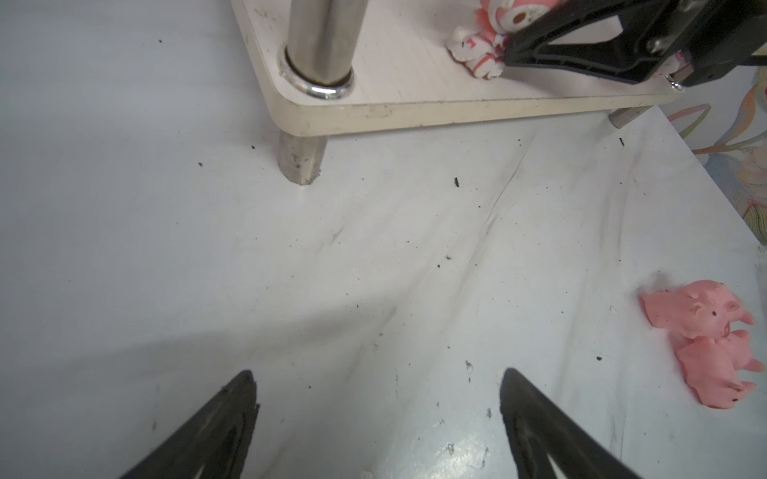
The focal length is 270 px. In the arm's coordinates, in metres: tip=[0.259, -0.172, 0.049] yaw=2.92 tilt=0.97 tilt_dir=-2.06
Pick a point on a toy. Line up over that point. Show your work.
Toy: pixel (477, 42)
Spot straight below the gripper: (344, 384)
Error right in the picture: about 0.043 m
Error up in the picture: about 0.151 m
Picture right, in the arm's axes = (cos(yaw), sin(yaw)) = (cos(2.92), sin(2.92)) = (-0.976, 0.220)
Picture up, in the arm's axes = (-sin(yaw), cos(yaw)) = (-0.220, -0.976)
Move = error right * picture right + error up * picture up = 0.043 * (-0.976, 0.220) + 0.151 * (-0.220, -0.976) = (-0.075, -0.138) m
New position = tip + move = (0.259, -0.172) + (-0.075, -0.138) = (0.184, -0.310) m
Length of the move = sqrt((-0.075)^2 + (-0.138)^2) = 0.157 m
Already lined up (within 0.02 m)? 0.157 >= 0.02, so no
